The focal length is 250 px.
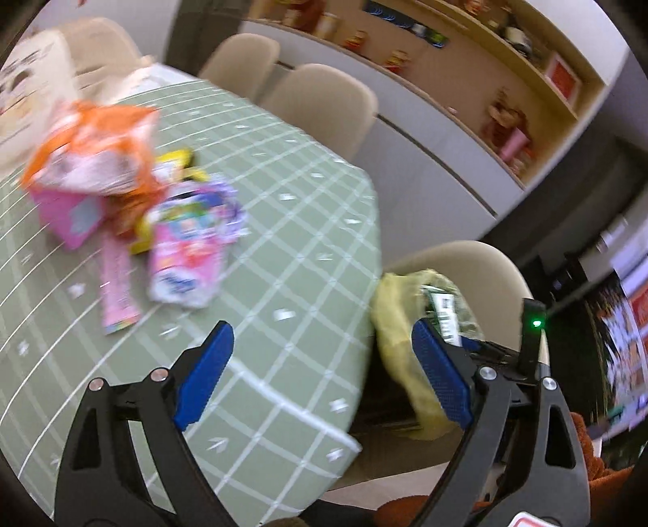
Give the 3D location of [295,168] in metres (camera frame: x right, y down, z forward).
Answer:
(-0.045, -0.153, 0.402)

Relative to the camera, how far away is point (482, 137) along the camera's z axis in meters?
0.949

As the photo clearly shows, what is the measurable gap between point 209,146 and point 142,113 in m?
0.180

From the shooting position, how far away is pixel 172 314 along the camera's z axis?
0.193 metres

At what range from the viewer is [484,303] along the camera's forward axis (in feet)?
1.190

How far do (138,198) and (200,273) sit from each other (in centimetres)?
9.9

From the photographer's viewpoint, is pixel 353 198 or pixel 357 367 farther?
pixel 353 198

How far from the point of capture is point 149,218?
0.186 m

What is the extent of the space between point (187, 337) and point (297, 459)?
0.475 feet

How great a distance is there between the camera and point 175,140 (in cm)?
32.0

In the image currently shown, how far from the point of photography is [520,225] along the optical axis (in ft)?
7.267

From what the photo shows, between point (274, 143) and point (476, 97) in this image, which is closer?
point (274, 143)

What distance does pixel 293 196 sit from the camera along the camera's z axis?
357mm

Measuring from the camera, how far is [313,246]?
0.316 m

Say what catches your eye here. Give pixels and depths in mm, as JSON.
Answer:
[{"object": "checked tablecloth", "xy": [292, 260], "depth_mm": 289}]

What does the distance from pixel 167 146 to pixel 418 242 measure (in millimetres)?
1156

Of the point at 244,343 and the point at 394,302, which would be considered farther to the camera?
the point at 394,302

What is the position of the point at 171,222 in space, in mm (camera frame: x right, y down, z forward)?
(-133, -32, 191)
